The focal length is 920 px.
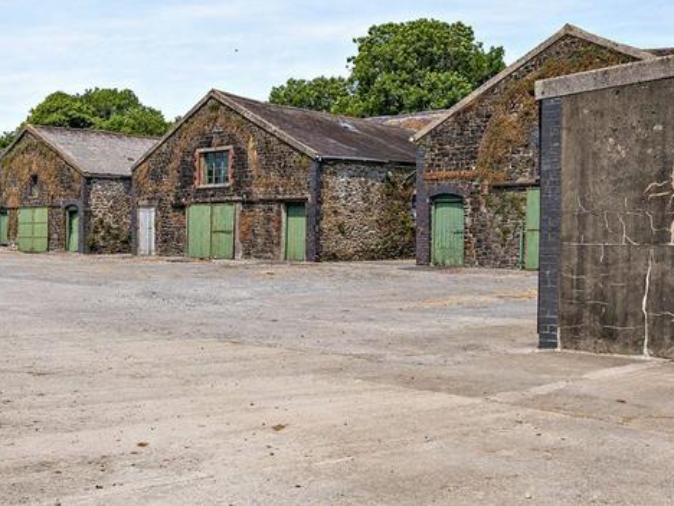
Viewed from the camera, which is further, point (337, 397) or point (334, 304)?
point (334, 304)

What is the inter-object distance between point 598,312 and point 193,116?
29.4 m

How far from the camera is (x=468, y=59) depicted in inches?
2561

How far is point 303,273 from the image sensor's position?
28.2m

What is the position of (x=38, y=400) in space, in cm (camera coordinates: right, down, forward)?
(-267, 131, 811)

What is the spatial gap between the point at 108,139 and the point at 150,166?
887cm

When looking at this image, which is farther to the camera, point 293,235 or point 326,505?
point 293,235

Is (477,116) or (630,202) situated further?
(477,116)

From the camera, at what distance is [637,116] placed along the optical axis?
10.8 metres

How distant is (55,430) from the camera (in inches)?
273

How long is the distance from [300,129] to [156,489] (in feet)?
102

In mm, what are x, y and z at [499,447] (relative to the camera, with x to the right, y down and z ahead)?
(1141, 1373, 6492)

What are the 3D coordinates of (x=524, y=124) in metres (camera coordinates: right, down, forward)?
(5.77, -3.92, 28.79)

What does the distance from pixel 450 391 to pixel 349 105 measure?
58674mm

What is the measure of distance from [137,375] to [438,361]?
3.44m

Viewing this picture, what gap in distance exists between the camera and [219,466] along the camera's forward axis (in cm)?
595

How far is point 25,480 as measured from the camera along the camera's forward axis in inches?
221

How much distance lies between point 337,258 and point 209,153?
7.62m

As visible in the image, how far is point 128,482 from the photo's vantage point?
560cm

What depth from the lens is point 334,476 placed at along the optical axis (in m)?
5.74

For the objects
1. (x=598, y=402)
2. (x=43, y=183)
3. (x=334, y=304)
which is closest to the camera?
(x=598, y=402)

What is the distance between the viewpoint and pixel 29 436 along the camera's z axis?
6.76 meters

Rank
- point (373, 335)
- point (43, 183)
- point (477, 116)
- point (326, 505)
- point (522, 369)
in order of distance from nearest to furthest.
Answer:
1. point (326, 505)
2. point (522, 369)
3. point (373, 335)
4. point (477, 116)
5. point (43, 183)
